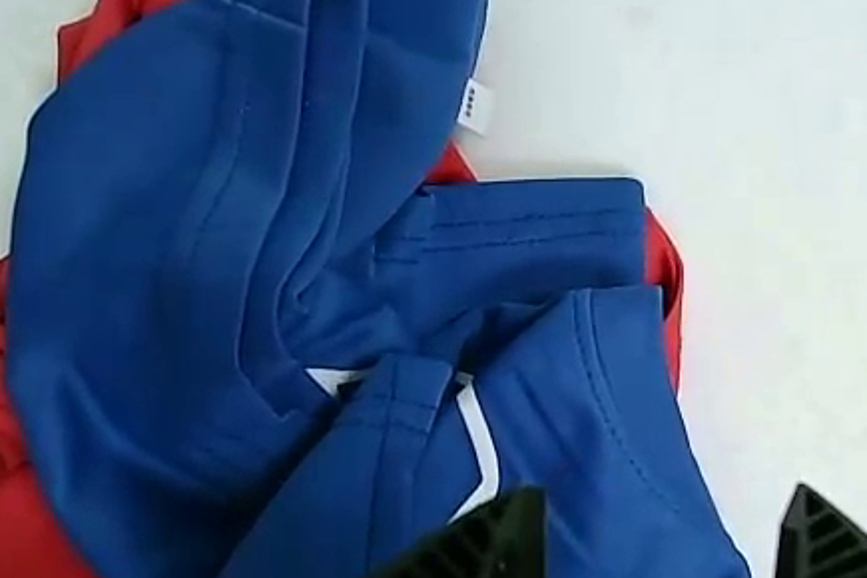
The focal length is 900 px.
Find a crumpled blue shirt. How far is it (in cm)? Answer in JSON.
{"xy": [347, 268], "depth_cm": 21.5}
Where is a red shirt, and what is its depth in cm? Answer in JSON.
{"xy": [32, 529], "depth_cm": 21.3}
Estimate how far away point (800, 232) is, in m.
0.24
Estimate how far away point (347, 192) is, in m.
0.22
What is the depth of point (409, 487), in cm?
20.0
